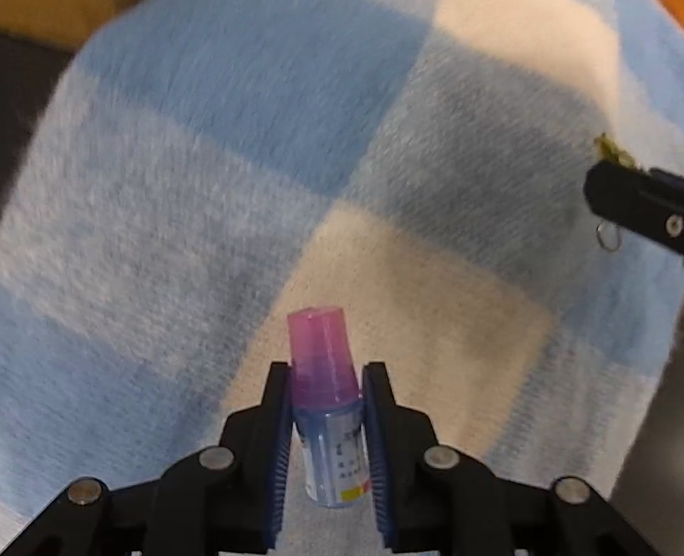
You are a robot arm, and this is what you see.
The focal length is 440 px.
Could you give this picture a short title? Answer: Gripper around a pink-capped bottle
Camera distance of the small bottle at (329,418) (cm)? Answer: 10.8
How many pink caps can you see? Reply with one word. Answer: One
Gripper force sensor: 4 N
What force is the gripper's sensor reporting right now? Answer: The gripper force sensor reads 4 N.
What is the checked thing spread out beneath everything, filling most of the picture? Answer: It is a soft, fuzzy blanket or cloth with blue, grey and cream checks.
